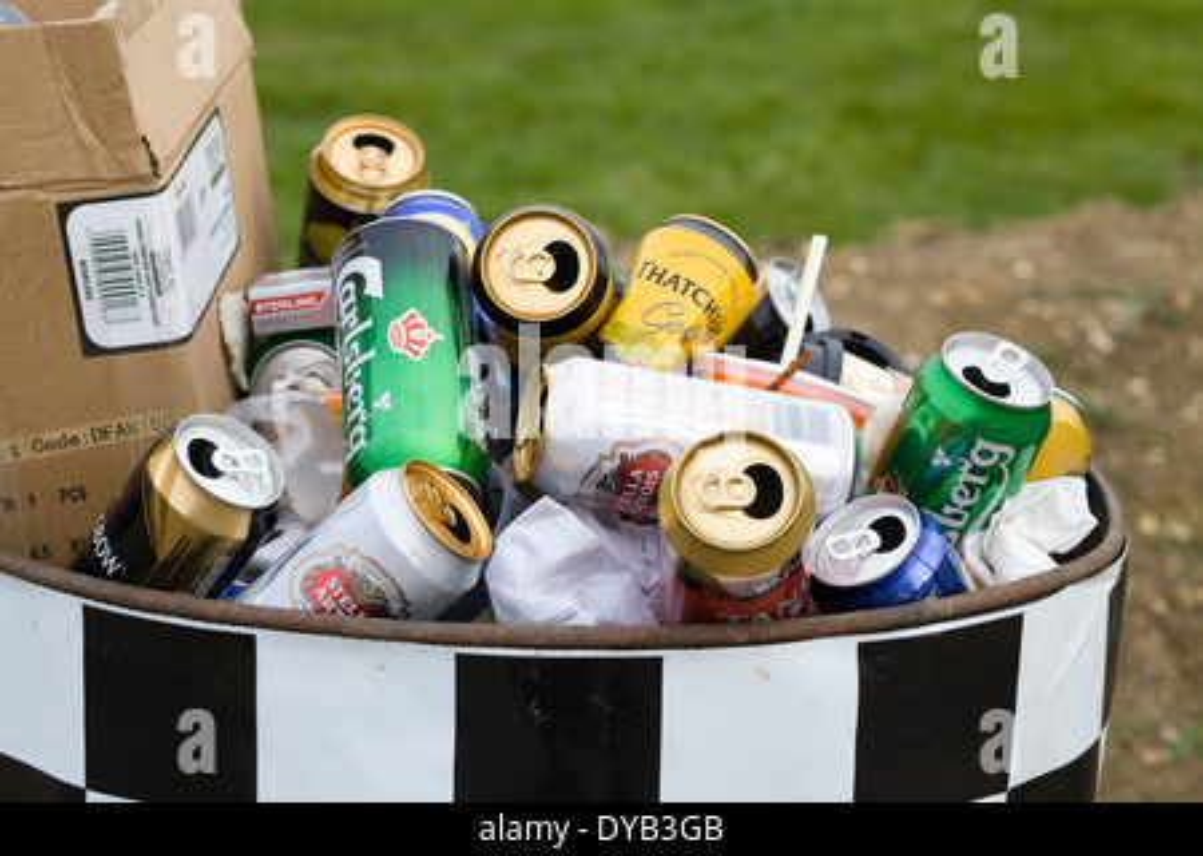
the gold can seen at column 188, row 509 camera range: 99.5 cm
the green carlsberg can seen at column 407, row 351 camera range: 106.9 cm
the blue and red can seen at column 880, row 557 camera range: 99.6 cm
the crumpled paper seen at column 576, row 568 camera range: 102.8 cm
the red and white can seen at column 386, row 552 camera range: 97.8 cm
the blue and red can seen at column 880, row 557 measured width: 7.1 cm
